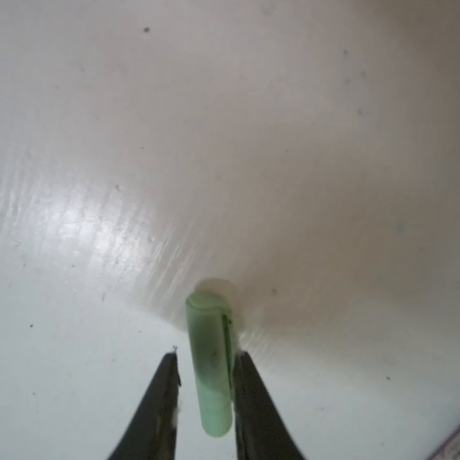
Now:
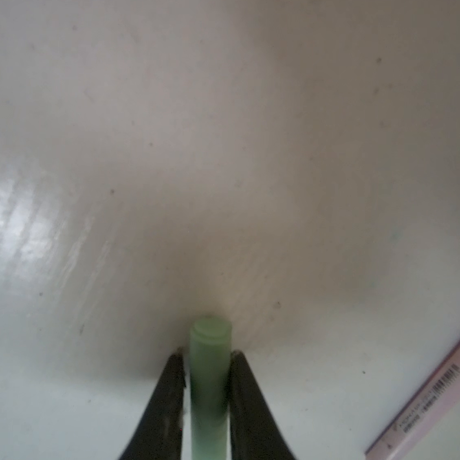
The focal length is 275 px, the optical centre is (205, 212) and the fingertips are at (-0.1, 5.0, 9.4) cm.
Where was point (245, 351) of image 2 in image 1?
[249, 347]
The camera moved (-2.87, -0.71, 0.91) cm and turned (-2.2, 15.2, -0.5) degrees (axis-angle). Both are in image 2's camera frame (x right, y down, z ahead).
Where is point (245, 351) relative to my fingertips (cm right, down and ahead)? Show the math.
Match in image 1: (249, 347)
Lens distortion: small
Without the rotation = (249, 347) rotated by (2.2, -15.2, 0.5) degrees = (174, 333)
Disparity in x = 174 − 245 = -71 px
Pixels from centre = 174 − 205 = -31 px
Depth = (focal length × move right − pixels from centre × move ahead) / disparity = (275 × (-2.87) − (-31) × 0.91) / (-71) = (-789.25 − (-28.21)) / (-71) = -761.04 / (-71) = 10.7 cm
Right of the camera ≈ 1.5 cm
Down from the camera ≈ 5.1 cm
Offset = (right, down, depth) − fingertips = (1.5, 5.1, 10.7) − (-0.1, 5.0, 9.4) = (1.6, 0.1, 1.3) cm
Between the fingers? maybe
